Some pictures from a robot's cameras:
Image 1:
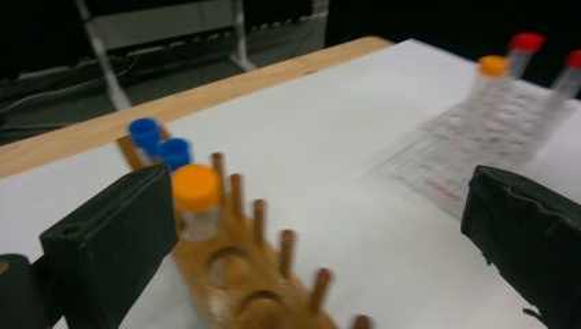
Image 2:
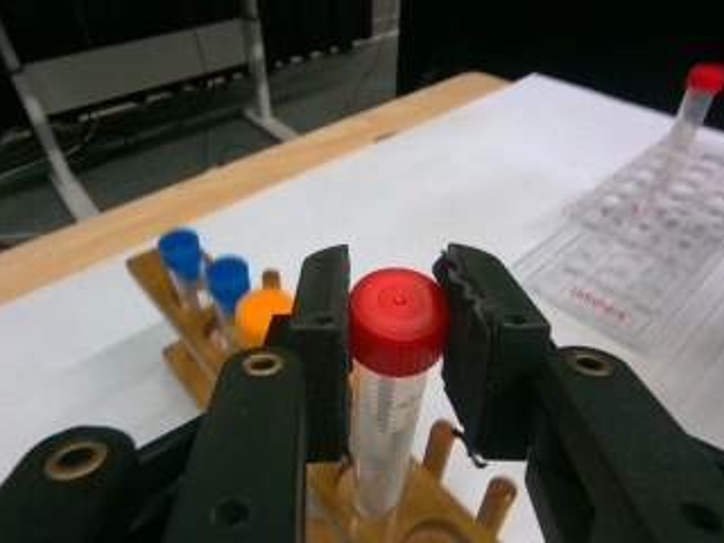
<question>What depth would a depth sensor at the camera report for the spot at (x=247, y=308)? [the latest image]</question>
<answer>Roughly 6.4 inches from the viewpoint.</answer>
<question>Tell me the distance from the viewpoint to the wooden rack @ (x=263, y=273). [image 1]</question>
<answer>Somewhere near 7.4 inches.</answer>
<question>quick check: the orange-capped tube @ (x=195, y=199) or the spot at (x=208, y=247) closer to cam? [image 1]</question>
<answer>Should be the orange-capped tube @ (x=195, y=199).</answer>
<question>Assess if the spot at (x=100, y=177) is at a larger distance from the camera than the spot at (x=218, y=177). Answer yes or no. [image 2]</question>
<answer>yes</answer>
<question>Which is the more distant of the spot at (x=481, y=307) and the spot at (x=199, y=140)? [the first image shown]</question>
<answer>The spot at (x=199, y=140) is more distant.</answer>
